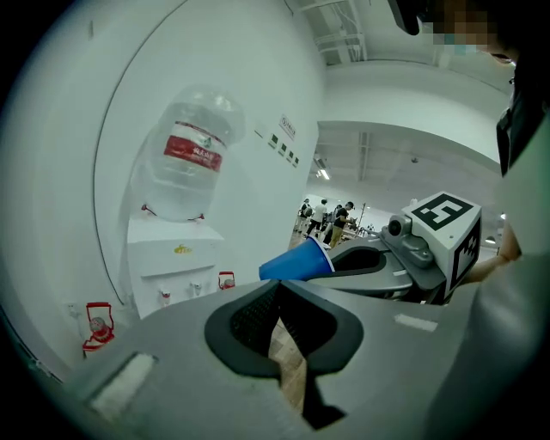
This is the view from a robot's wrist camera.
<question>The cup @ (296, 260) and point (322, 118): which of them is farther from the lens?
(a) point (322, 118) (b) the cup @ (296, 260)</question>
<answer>a</answer>
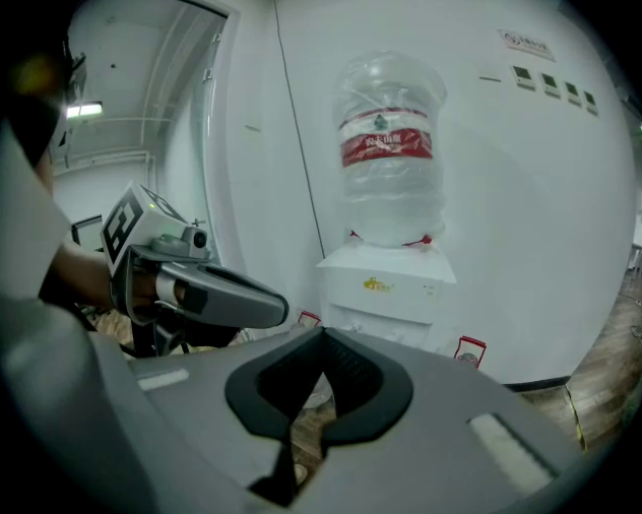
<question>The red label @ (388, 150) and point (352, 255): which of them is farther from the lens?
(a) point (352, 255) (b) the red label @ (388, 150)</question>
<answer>a</answer>
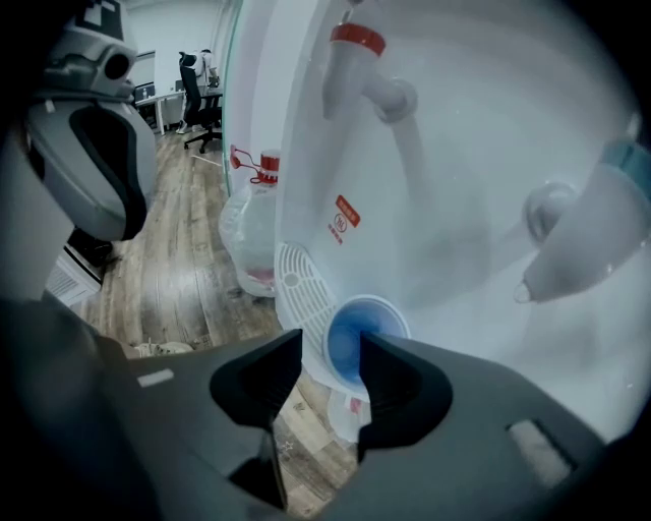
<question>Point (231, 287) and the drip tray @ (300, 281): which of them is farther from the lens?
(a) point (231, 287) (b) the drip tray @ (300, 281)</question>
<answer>a</answer>
